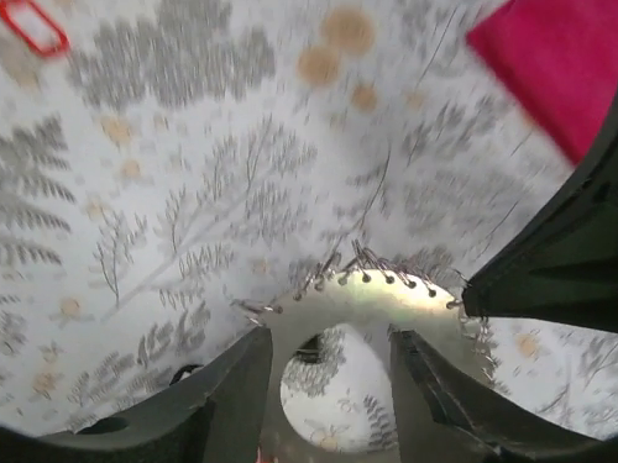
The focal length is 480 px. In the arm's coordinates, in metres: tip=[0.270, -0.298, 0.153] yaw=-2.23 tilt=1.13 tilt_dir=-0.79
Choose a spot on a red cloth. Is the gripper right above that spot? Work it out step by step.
Red cloth: pixel (558, 42)
Going straight down, the gripper lands at: (262, 367)
Error right in the image ≈ 0.213 m
Error up in the image ≈ 0.251 m
Image right, in the arm's axes = (cos(yaw), sin(yaw)) = (cos(-2.23), sin(-2.23)) = (-0.612, -0.790)
Image up, in the arm's axes = (-sin(yaw), cos(yaw)) = (0.790, -0.612)
Move = error right × image right + error up × image up = 0.213 × (-0.612, -0.790) + 0.251 × (0.790, -0.612) = (0.068, -0.322) m
Target = tip + move = (0.270, -0.298) + (0.068, -0.322) = (0.338, -0.620) m
Length of the move = √(0.068² + (-0.322)²) = 0.329 m
Lined up (within 0.02 m)? 0.329 ≥ 0.02, so no
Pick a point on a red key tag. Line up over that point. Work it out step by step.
Red key tag: pixel (20, 14)
Going straight down, the gripper lands at: (262, 367)
Error right in the image ≈ -0.156 m
Error up in the image ≈ 0.208 m
Image right, in the arm's axes = (cos(yaw), sin(yaw)) = (cos(-2.23), sin(-2.23)) = (-0.612, -0.790)
Image up, in the arm's axes = (-sin(yaw), cos(yaw)) = (0.790, -0.612)
Move = error right × image right + error up × image up = -0.156 × (-0.612, -0.790) + 0.208 × (0.790, -0.612) = (0.260, -0.004) m
Target = tip + move = (0.270, -0.298) + (0.260, -0.004) = (0.530, -0.302) m
Length of the move = √(0.260² + (-0.004)²) = 0.260 m
Lined up before the move (within 0.02 m)? 0.260 ≥ 0.02, so no
